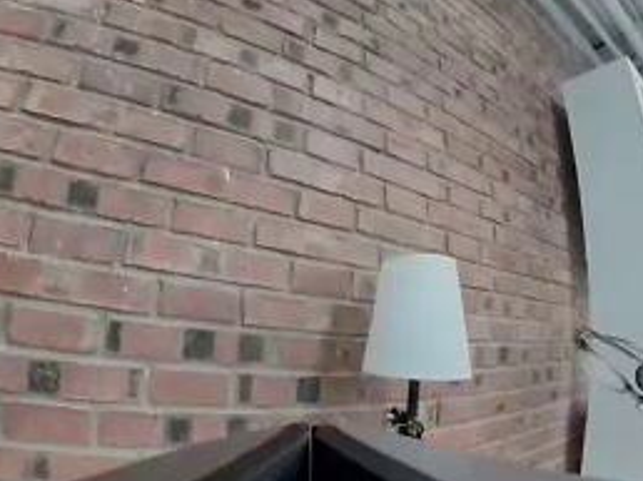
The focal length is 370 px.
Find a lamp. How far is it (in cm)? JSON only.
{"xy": [414, 330], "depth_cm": 47.8}
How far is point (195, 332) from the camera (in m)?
0.492
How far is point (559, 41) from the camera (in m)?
1.428
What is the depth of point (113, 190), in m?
0.464
